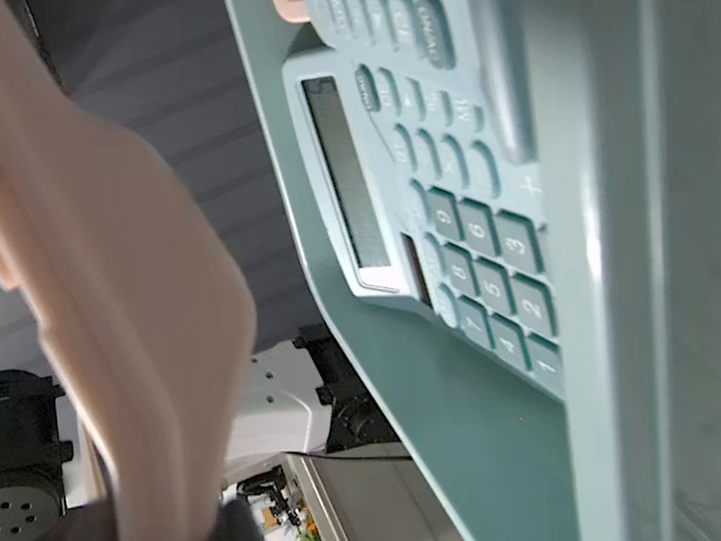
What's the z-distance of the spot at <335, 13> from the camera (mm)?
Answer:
Looks like 219 millimeters.
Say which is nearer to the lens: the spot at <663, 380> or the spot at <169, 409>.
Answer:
It's the spot at <169, 409>.
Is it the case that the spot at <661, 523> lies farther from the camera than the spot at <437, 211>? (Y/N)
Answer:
N.
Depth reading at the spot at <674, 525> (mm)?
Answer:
Somewhere near 171 millimeters.
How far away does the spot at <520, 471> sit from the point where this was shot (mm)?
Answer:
It's about 271 millimeters away.
